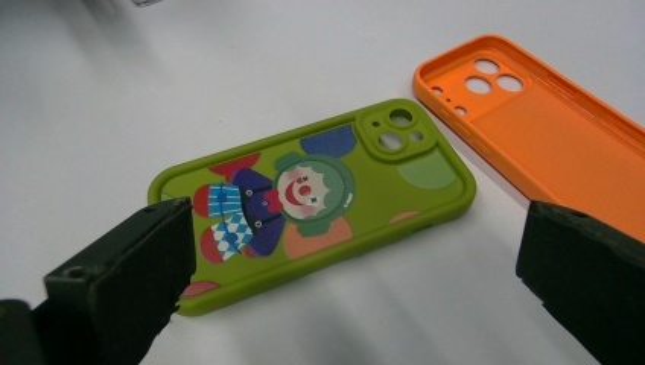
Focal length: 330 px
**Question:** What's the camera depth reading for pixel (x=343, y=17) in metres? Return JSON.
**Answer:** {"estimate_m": 0.26}

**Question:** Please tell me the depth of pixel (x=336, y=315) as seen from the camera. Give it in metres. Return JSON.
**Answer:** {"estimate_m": 0.14}

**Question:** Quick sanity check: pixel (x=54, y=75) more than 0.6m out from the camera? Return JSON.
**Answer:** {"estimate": false}

